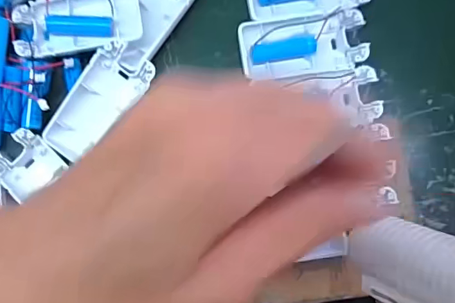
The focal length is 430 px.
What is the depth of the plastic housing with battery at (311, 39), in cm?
33.2
